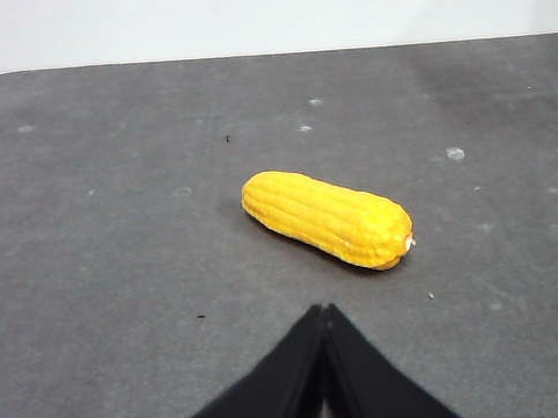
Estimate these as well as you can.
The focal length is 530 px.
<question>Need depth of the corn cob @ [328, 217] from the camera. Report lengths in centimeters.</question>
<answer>The corn cob @ [328, 217] sits about 31.9 centimeters away.</answer>
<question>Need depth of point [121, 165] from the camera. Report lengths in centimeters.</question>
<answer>Point [121, 165] sits about 48.0 centimeters away.</answer>
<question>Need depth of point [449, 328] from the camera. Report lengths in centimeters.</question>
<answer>Point [449, 328] sits about 27.8 centimeters away.</answer>
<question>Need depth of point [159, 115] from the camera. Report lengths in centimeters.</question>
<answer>Point [159, 115] sits about 57.5 centimeters away.</answer>
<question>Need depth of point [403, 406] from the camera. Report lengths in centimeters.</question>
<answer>Point [403, 406] sits about 8.0 centimeters away.</answer>
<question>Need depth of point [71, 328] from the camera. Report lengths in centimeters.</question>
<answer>Point [71, 328] sits about 30.8 centimeters away.</answer>
